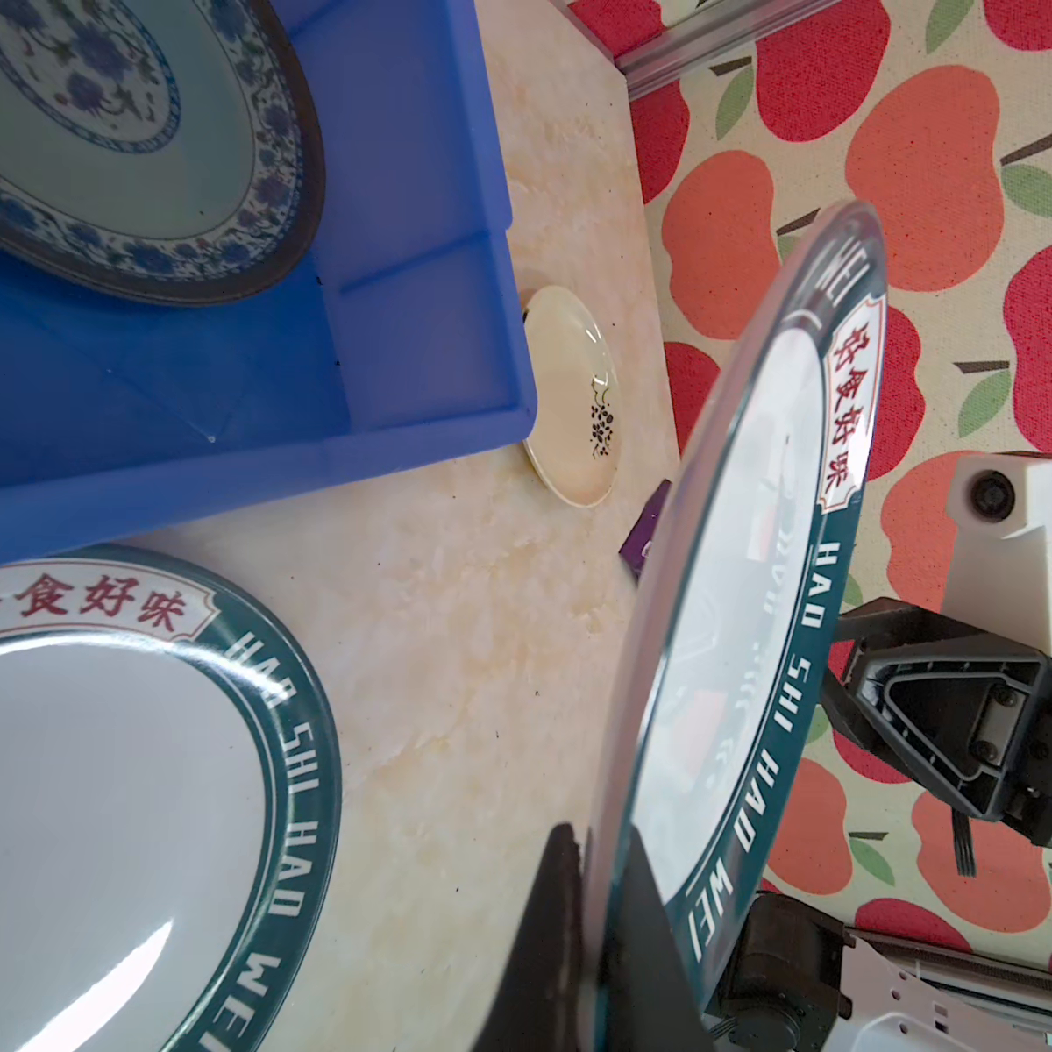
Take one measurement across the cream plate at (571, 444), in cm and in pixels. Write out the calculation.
Real span: about 14.9 cm
Edges: (571, 292), (571, 503)
Span in pixels = 503 - 292 = 211 px
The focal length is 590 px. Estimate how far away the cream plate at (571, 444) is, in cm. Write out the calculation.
Depth = focal length * real span / span in pixels = 590 * 14.9 / 211 = 41.7 cm
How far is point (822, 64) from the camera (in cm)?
59.2
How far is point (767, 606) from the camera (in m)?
0.165
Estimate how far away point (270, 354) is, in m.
0.238
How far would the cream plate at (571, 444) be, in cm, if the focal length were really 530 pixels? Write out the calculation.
Depth = focal length * real span / span in pixels = 530 * 14.9 / 211 = 37.4 cm
